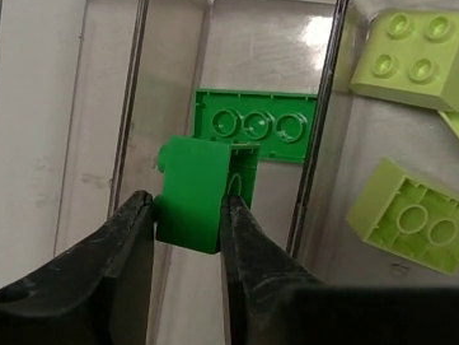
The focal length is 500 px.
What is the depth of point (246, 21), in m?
0.25
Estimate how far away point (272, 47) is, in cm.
24.2
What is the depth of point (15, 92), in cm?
25.2
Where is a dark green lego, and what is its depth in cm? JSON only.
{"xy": [204, 171], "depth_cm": 14.0}
